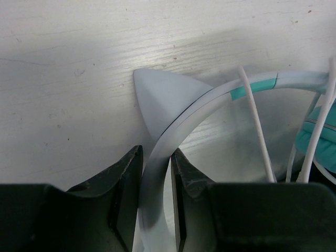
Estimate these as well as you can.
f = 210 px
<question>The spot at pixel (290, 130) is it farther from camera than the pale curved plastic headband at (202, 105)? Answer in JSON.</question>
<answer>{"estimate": true}</answer>
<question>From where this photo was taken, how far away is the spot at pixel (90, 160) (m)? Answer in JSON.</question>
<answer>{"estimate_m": 0.144}</answer>
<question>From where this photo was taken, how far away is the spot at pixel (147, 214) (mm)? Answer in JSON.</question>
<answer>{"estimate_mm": 137}</answer>
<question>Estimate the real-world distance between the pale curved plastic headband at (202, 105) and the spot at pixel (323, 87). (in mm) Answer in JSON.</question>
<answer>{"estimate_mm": 83}</answer>
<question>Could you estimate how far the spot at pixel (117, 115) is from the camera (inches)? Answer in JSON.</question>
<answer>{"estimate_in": 5.6}</answer>
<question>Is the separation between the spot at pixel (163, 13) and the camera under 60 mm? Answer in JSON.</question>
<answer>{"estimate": false}</answer>
